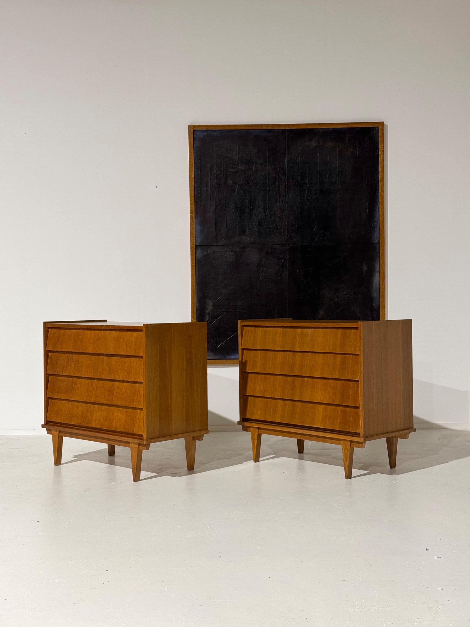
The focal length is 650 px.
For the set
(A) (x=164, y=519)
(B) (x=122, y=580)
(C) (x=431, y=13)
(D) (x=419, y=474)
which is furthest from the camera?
(C) (x=431, y=13)

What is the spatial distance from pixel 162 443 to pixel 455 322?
244 cm

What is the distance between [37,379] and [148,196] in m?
1.67

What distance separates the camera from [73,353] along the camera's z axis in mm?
3826

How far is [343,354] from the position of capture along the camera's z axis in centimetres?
352

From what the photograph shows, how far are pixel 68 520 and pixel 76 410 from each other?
1.01 m

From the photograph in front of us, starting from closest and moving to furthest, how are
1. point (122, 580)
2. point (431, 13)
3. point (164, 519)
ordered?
point (122, 580)
point (164, 519)
point (431, 13)

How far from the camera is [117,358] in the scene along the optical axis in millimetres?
3584

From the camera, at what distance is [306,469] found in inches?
150

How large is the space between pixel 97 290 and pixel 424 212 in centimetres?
264

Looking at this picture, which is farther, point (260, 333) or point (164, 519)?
point (260, 333)

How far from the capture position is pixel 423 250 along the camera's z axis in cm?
509

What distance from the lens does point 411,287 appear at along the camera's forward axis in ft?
16.7

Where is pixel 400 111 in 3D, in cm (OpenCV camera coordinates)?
(129, -157, 507)

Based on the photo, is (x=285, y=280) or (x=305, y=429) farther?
(x=285, y=280)

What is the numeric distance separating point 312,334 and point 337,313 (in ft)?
4.73

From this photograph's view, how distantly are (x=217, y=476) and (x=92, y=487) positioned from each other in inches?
27.2

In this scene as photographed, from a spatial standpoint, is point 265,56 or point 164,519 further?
point 265,56

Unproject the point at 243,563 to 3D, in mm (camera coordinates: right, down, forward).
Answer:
(30, 903, 2344)

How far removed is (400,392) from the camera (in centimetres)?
367

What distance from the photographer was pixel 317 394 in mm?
3641

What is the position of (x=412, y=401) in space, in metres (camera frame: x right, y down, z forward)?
(1.01, 0.50, 3.71)

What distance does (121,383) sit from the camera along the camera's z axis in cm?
356
